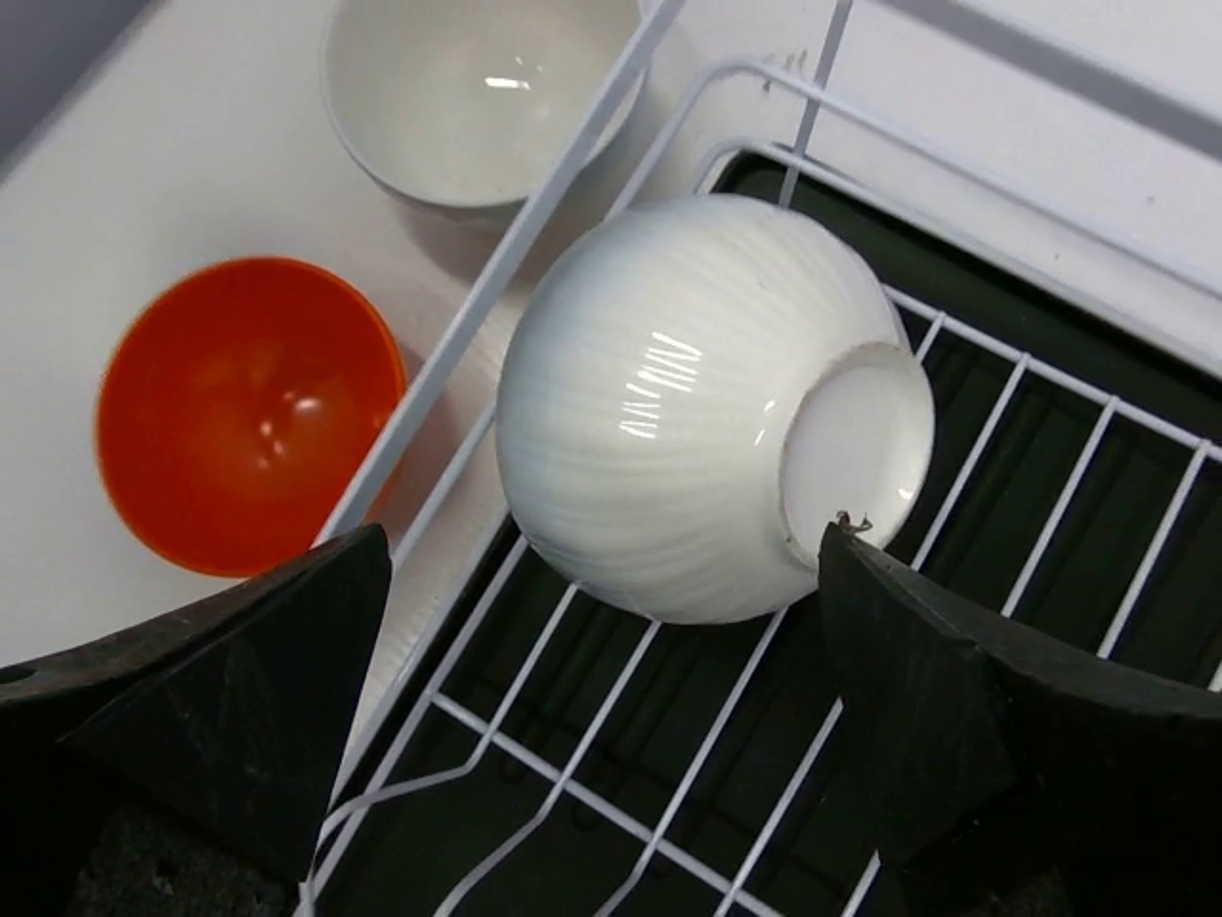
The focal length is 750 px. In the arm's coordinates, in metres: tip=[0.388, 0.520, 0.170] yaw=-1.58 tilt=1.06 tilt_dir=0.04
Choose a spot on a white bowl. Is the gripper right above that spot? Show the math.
White bowl: at (715, 392)
Going straight down, the gripper lands at: (612, 553)
Error right in the image ≈ 0.024 m
Error up in the image ≈ 0.032 m
Image right, in the arm's axes = (cos(yaw), sin(yaw)) = (cos(-1.58), sin(-1.58)) = (-0.009, -1.000)
Image up, in the arm's axes = (-sin(yaw), cos(yaw)) = (1.000, -0.009)
Move = error right · image right + error up · image up = 0.024 · (-0.009, -1.000) + 0.032 · (1.000, -0.009) = (0.032, -0.024) m
Target = tip + move = (0.388, 0.520) + (0.032, -0.024) = (0.420, 0.496) m
Length of the move = √(0.032² + (-0.024)²) = 0.040 m
Lined up (within 0.02 m)? 0.040 ≥ 0.02, so no
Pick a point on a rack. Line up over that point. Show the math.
Rack: at (1114, 411)
Going straight down, the gripper lands at: (612, 553)
Error right in the image ≈ 0.152 m
Error up in the image ≈ 0.048 m
Image right, in the arm's axes = (cos(yaw), sin(yaw)) = (cos(-1.58), sin(-1.58)) = (-0.009, -1.000)
Image up, in the arm's axes = (-sin(yaw), cos(yaw)) = (1.000, -0.009)
Move = error right · image right + error up · image up = 0.152 · (-0.009, -1.000) + 0.048 · (1.000, -0.009) = (0.047, -0.152) m
Target = tip + move = (0.388, 0.520) + (0.047, -0.152) = (0.435, 0.368) m
Length of the move = √(0.047² + (-0.152)²) = 0.159 m
Lined up before the move (within 0.02 m)? 0.159 ≥ 0.02, so no
